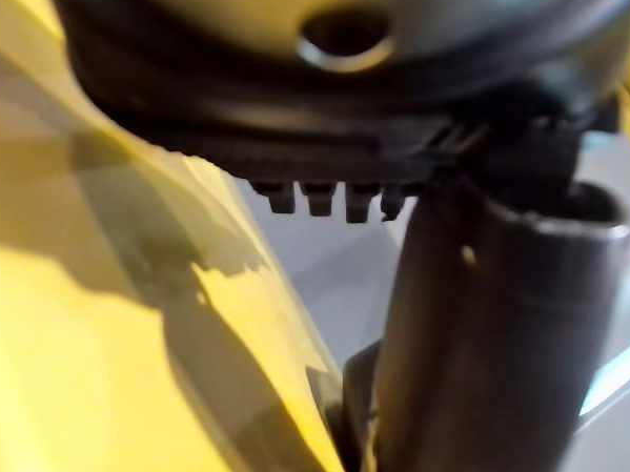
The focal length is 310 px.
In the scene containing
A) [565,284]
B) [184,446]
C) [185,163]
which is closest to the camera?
[565,284]

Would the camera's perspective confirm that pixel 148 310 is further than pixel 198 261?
No

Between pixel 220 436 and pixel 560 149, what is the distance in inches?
3.52

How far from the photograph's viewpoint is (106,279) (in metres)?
0.072

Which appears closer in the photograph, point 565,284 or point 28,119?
point 565,284

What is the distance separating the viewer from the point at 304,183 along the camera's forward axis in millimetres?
78

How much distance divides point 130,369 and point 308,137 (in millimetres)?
57

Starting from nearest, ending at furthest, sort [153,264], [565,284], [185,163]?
[565,284], [153,264], [185,163]

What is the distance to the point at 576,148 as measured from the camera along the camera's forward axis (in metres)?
0.050

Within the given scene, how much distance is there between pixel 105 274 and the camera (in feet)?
0.236

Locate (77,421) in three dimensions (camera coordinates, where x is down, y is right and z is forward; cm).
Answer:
(2.9, -3.7, 4.9)

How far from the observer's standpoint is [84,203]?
0.263 feet

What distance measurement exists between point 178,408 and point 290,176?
5.5 cm

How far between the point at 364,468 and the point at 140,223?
3.75 inches

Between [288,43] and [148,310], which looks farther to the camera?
[148,310]

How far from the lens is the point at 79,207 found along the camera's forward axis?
0.255 ft

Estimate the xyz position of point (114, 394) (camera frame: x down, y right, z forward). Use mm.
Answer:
(28, -36, 56)

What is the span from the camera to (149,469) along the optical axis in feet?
0.175

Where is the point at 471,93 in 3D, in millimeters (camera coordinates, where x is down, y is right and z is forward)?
(-23, 25, 50)

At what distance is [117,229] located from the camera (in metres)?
0.085

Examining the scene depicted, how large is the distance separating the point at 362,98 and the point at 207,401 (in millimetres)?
74

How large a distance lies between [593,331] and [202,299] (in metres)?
0.096

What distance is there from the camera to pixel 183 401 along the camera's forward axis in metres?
0.069
